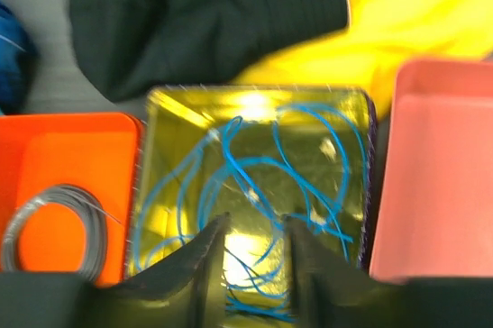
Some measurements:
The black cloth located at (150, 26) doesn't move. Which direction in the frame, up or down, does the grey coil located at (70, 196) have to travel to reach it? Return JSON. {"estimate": "up"}
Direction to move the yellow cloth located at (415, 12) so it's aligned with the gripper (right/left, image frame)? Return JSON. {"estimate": "left"}
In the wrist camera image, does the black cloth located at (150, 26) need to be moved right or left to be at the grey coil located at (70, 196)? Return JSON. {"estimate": "left"}
